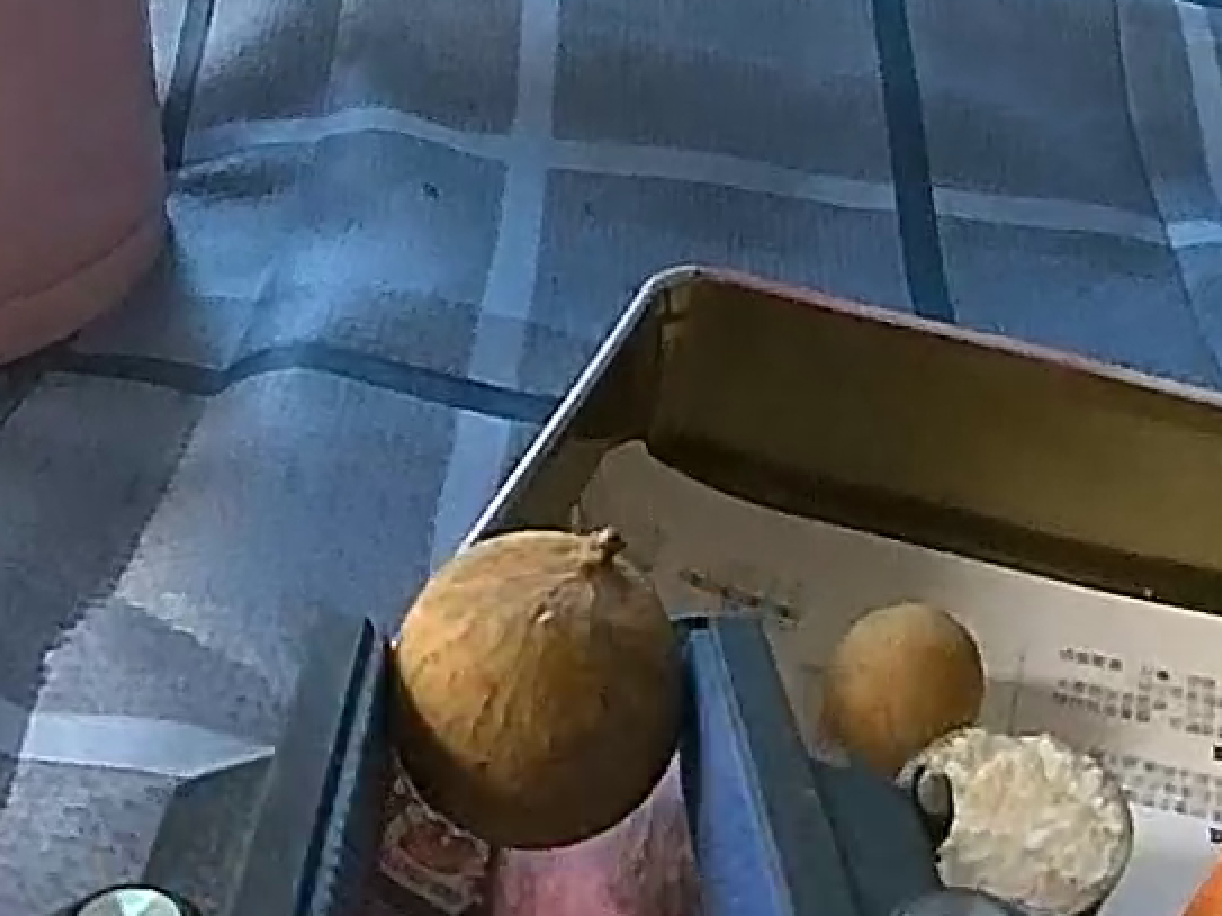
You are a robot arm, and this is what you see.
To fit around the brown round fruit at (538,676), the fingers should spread 2 cm.
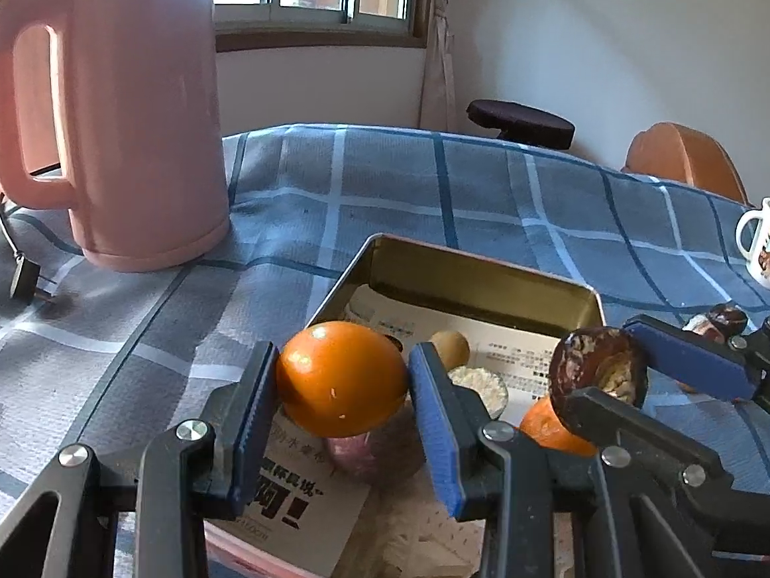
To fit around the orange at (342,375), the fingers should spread 4 cm.
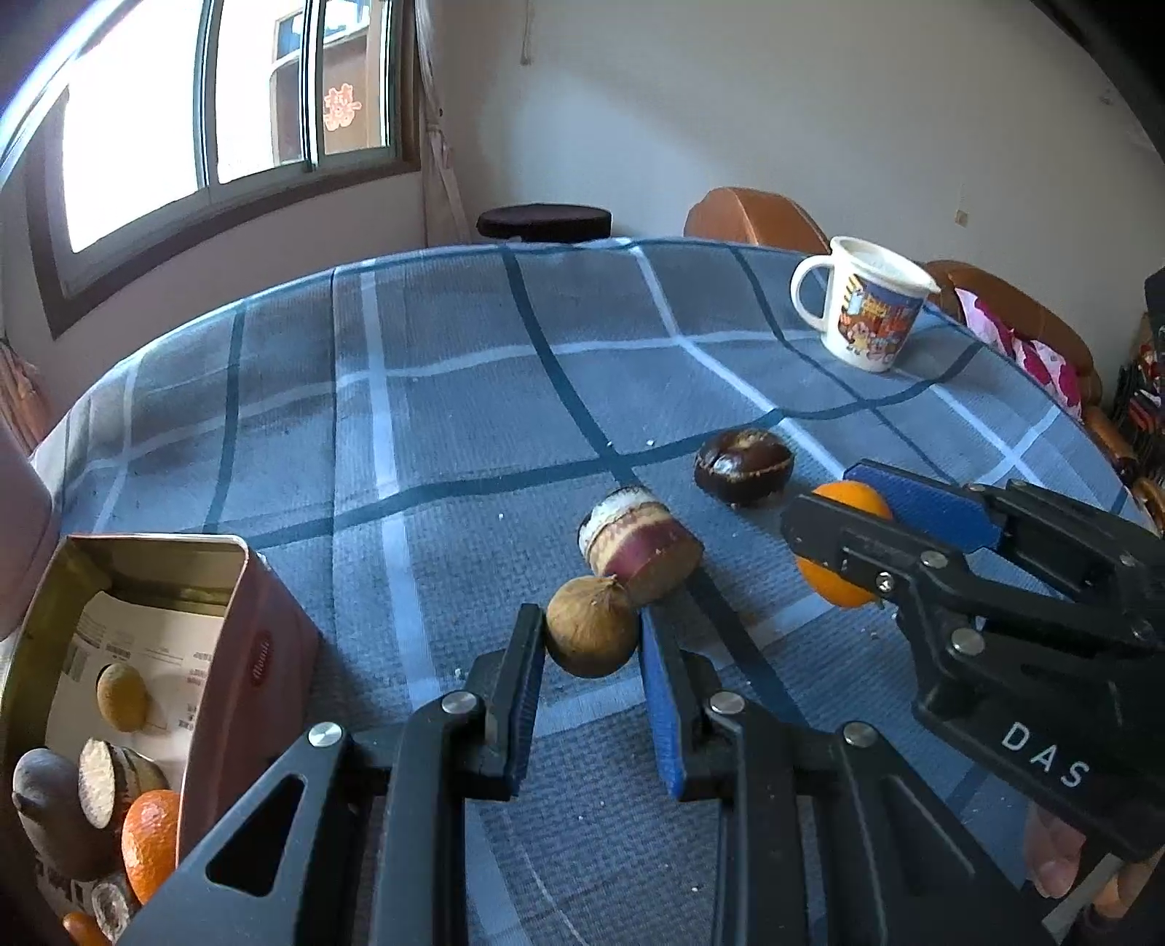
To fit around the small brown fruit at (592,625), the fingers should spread 2 cm.
